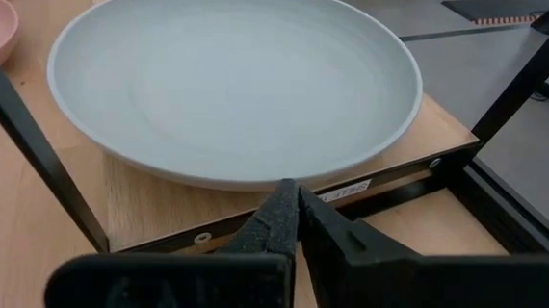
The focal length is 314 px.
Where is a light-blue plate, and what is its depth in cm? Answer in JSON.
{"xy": [231, 76], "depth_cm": 19.6}
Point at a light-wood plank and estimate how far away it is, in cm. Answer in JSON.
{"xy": [145, 201], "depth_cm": 12.7}
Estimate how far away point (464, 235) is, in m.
0.181
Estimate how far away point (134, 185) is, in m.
0.132
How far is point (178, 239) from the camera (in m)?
0.121
